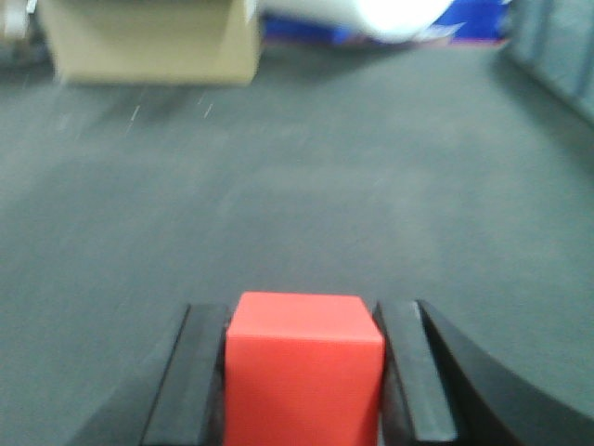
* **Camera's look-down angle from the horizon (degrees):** 37
